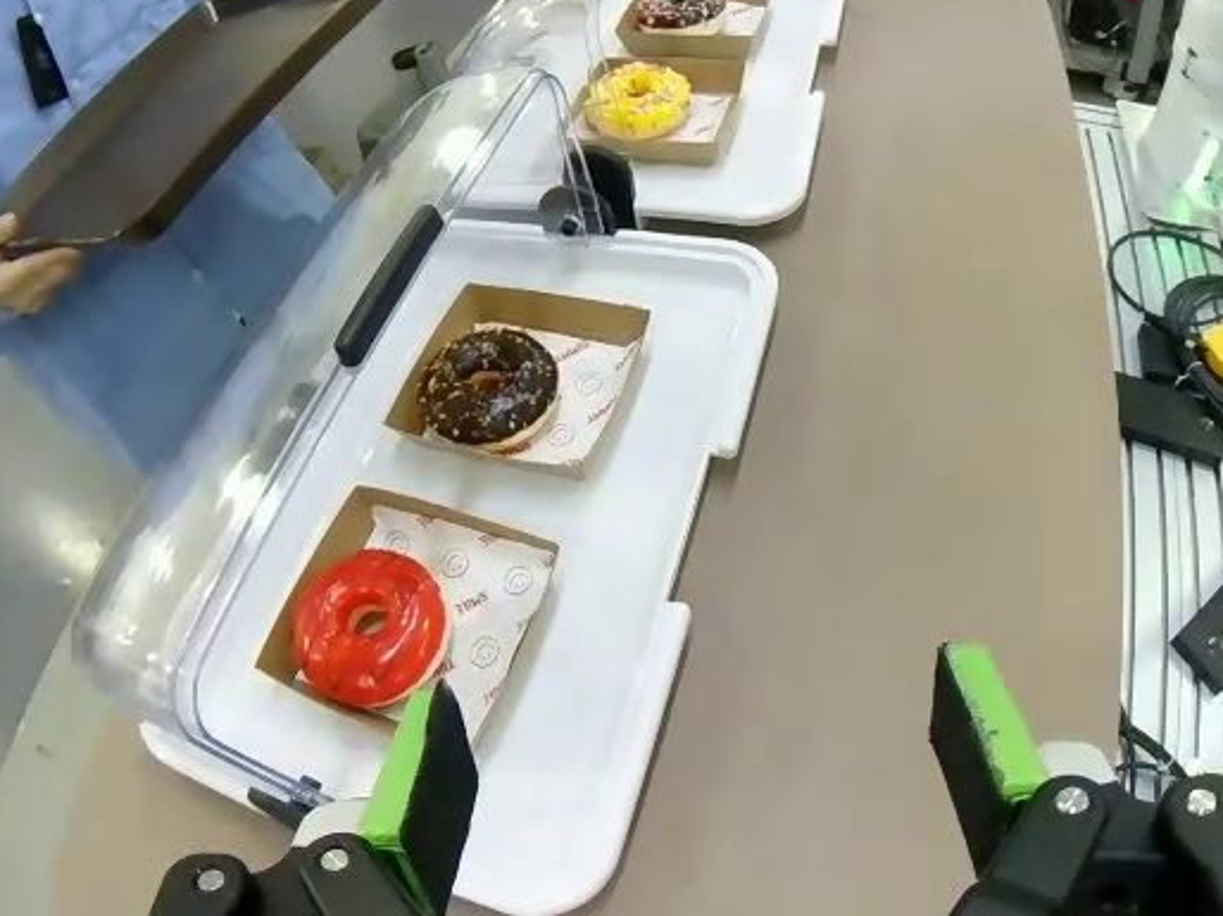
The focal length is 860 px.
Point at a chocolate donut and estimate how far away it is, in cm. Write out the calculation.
Location: (488, 391)
Edges: (419, 390), (557, 390)
Span in pixels = 557 - 419 = 138 px
Actual span ~ 9.2 cm
Distance = focal length * actual span / span in pixels = 860 * 9.2 / 138 = 57.3 cm
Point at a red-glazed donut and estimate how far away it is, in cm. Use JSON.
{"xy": [362, 669], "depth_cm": 43.7}
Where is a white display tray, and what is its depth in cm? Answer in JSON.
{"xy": [567, 741], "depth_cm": 43.2}
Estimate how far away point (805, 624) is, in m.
0.461
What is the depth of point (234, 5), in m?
0.716
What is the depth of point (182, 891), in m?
0.081
